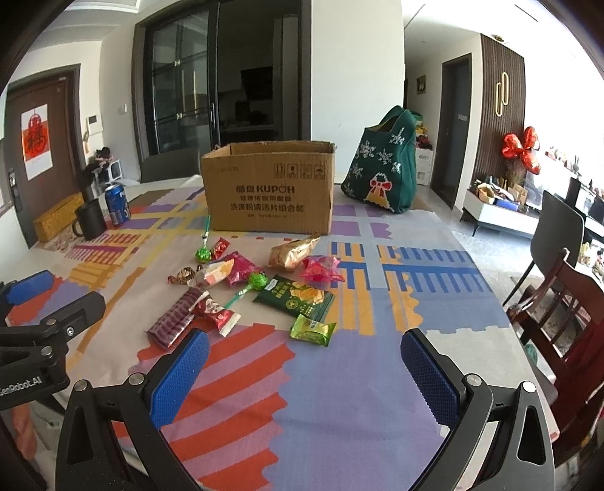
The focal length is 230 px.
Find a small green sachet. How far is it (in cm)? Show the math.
Location: (312, 329)
Edge pixels: (292, 325), (331, 335)
Size in pixels = √((331 − 292)² + (335 − 325)²) = 40 px
Actual size ≈ 4.4 cm
Distance from the camera = focal length × actual size / size in pixels = 230 × 4.4 / 40 = 25.3 cm
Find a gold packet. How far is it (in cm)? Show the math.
Location: (293, 254)
Edge pixels: (292, 241), (297, 265)
Size in pixels = √((297 − 292)² + (265 − 241)²) = 25 px
Actual size ≈ 3.5 cm
Distance from the camera = focal length × actual size / size in pixels = 230 × 3.5 / 25 = 32.2 cm
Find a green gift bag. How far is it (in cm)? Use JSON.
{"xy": [385, 170], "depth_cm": 46.8}
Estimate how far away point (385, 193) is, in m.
0.482
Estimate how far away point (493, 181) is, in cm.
183.3
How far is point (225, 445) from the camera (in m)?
0.143
